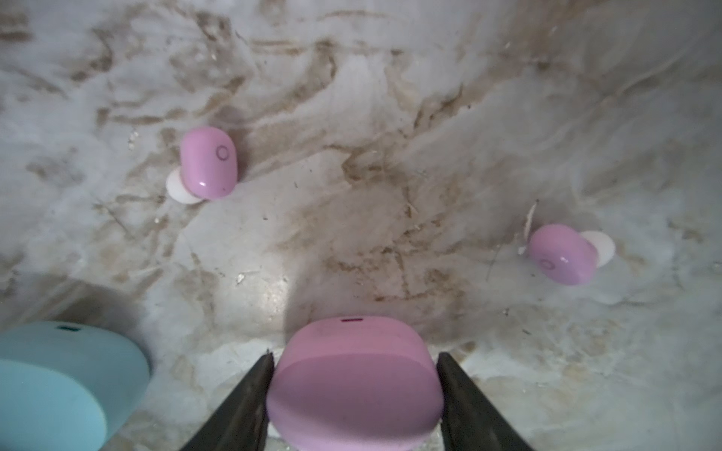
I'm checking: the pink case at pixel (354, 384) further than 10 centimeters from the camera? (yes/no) no
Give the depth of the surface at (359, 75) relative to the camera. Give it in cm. 8.3 centimeters
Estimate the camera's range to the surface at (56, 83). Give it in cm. 8.5 centimeters
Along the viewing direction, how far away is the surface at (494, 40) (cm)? 7.9 centimeters
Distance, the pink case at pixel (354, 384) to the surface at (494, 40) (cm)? 11.1 centimeters
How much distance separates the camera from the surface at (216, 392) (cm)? 11.4 centimeters
